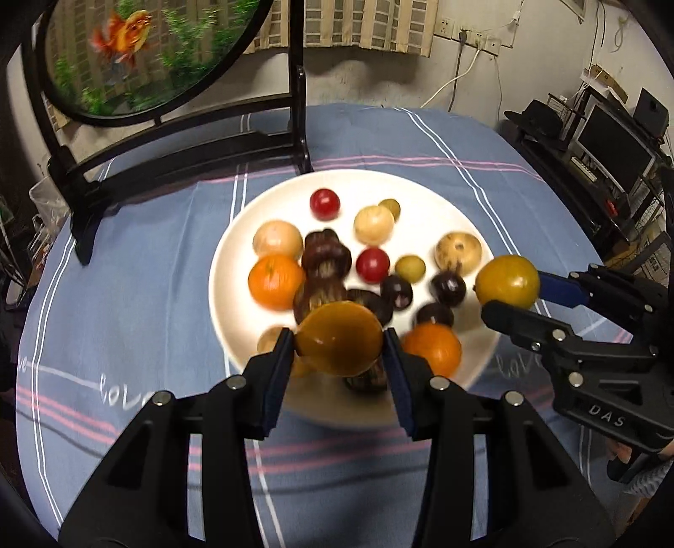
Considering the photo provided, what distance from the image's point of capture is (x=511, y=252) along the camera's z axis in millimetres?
253

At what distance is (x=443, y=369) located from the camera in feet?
0.494

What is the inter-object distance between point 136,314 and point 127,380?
6.8 cm

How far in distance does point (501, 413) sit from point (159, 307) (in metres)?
0.265

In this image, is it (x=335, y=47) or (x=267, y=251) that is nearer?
(x=267, y=251)

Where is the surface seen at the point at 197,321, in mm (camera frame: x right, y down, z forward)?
(-123, 47, 201)

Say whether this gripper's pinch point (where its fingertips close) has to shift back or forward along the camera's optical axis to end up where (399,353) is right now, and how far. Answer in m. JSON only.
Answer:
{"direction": "back", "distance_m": 0.032}

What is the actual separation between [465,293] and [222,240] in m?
0.219

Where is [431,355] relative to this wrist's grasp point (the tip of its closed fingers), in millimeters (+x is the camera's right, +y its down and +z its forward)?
(61, 22, 22)

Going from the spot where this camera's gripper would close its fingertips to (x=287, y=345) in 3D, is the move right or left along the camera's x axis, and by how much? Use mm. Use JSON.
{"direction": "left", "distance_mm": 21}

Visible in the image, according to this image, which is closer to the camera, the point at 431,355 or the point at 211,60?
the point at 431,355

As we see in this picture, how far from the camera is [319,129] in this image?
14.96 inches

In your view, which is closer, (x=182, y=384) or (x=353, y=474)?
(x=353, y=474)

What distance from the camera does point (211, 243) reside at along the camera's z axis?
0.252 metres

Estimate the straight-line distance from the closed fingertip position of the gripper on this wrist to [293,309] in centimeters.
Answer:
6.2

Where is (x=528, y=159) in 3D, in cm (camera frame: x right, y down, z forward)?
(82.9, -46.7, 81.6)

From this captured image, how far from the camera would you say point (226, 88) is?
0.692 m

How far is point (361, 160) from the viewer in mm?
329

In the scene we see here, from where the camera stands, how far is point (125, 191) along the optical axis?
0.260 m

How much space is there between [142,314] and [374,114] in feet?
1.545

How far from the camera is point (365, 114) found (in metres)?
0.411

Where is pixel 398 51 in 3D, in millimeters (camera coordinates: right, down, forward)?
(199, -693, 599)

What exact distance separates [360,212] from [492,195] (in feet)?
0.684

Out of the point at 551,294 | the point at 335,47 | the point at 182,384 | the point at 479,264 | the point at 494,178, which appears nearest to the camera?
the point at 551,294

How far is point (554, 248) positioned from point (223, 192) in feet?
1.471

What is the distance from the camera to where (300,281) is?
0.636ft

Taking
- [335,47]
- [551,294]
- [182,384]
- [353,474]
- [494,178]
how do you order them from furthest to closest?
[335,47] > [494,178] > [182,384] > [353,474] > [551,294]
